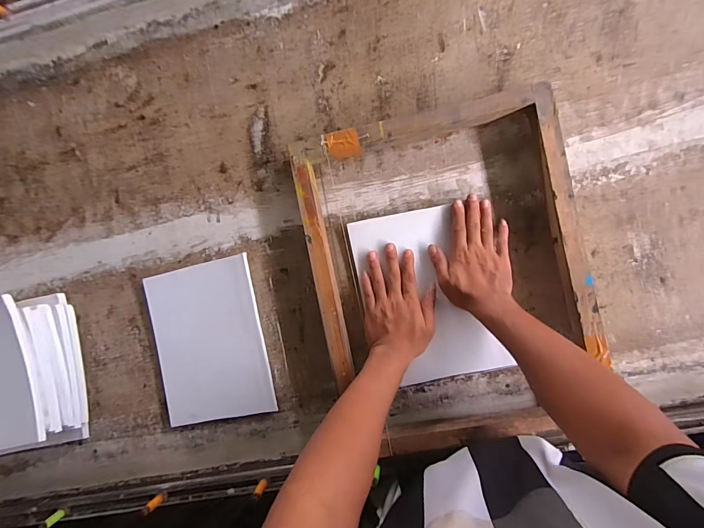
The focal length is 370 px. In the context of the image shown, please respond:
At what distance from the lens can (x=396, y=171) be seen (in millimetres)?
613

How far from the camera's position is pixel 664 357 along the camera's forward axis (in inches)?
20.92

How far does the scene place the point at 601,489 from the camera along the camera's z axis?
1.068 ft

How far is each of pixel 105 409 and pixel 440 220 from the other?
26.69 inches

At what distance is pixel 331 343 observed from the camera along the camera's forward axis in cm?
57.5

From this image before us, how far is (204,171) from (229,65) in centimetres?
18.8

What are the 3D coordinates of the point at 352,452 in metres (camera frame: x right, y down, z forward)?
(0.002, 0.211, 0.410)

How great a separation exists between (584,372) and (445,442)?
9.29 inches

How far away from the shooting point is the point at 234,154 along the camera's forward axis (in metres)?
0.653

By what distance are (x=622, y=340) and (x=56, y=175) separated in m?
0.995

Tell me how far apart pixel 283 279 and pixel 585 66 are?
1.914 ft

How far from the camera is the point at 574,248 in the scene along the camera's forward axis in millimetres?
516

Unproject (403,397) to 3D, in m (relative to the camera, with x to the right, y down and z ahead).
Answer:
(0.086, 0.220, 0.602)

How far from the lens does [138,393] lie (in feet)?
2.195

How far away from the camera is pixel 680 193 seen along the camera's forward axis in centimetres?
53.3

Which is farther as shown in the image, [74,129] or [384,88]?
[74,129]

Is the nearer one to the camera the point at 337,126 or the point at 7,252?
the point at 337,126

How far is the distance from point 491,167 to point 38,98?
81.5 centimetres

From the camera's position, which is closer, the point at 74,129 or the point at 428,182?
the point at 428,182

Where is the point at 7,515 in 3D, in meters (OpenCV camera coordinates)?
(-0.582, 0.427, 0.639)

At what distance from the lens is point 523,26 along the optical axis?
57.4 centimetres
